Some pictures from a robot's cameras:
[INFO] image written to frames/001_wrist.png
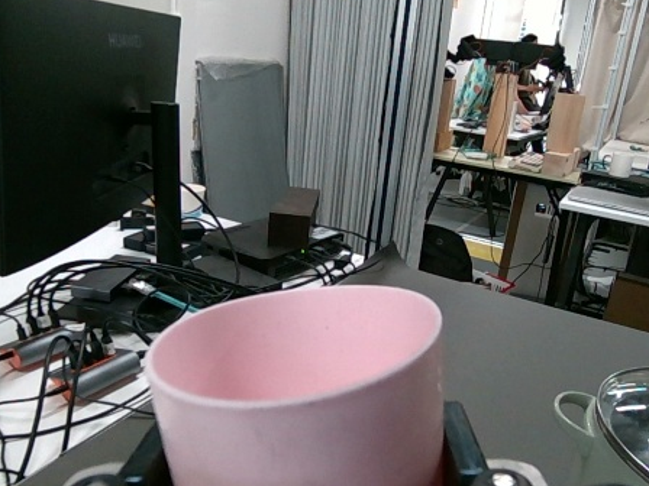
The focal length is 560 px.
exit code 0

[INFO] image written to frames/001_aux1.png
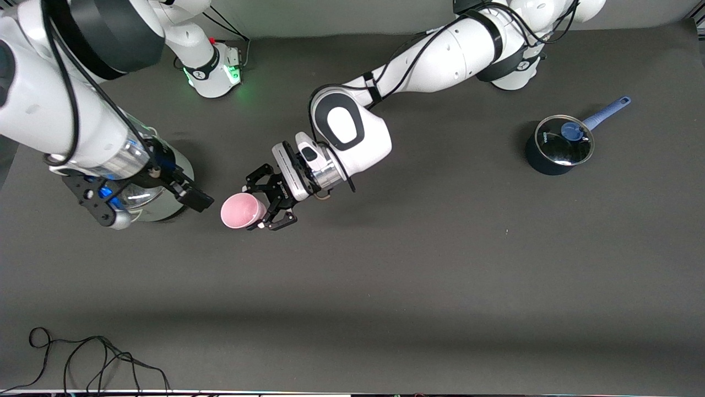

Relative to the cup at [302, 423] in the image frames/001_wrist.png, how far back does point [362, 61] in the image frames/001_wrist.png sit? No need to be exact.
88 in

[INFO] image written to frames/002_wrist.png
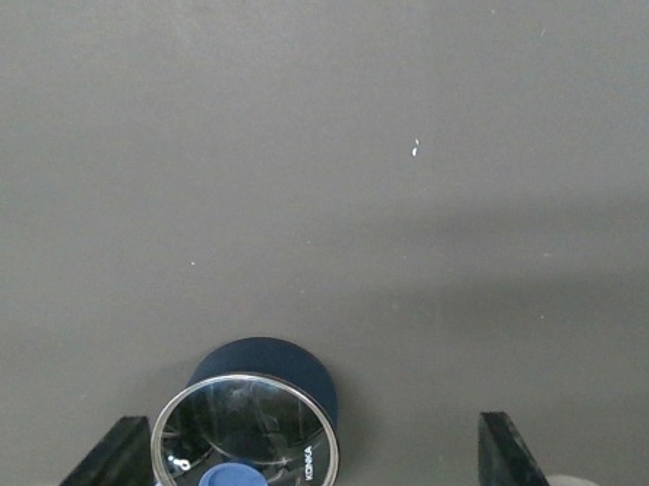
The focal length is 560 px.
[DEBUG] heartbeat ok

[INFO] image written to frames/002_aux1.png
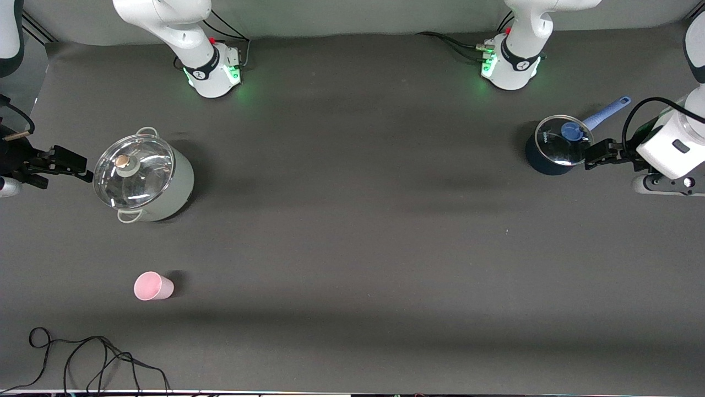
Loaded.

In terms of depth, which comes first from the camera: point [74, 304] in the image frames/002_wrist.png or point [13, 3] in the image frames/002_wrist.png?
Point [13, 3] in the image frames/002_wrist.png

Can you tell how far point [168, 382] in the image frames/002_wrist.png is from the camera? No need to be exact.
23 in

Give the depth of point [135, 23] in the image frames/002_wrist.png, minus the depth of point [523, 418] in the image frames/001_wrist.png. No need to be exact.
-8 in

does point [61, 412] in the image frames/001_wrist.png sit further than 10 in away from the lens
Yes

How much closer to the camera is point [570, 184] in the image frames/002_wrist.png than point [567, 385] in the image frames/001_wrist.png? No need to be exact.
11 in

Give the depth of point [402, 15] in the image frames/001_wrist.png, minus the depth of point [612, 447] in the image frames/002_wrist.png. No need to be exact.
19 in

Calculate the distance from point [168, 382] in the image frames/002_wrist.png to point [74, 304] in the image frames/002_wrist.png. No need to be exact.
5 in

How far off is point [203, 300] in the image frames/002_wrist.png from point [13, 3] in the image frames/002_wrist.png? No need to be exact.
12 in

